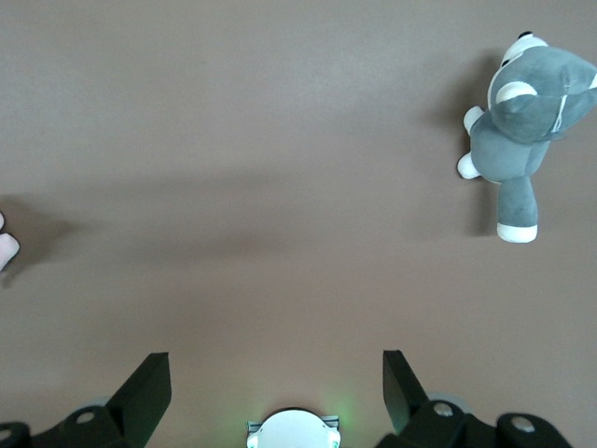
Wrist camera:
Is the spot at pixel (65, 16) nearer to the camera than the spot at pixel (172, 294), or the other way round?
Answer:
the spot at pixel (65, 16)
What distance separates the spot at pixel (126, 273) from the camera (cm)?
Answer:
roughly 62.9 cm
Distance from camera: which is greater, the spot at pixel (556, 17) or the spot at pixel (53, 347)?
Answer:
the spot at pixel (53, 347)
What's nearer the camera in this picture, the spot at pixel (545, 326) or the spot at pixel (405, 46)?
Answer:
the spot at pixel (405, 46)
Could you tell me how far apart the spot at pixel (172, 294) and the spot at pixel (126, 273) really are (cm)?
Answer:
roughly 8.6 cm
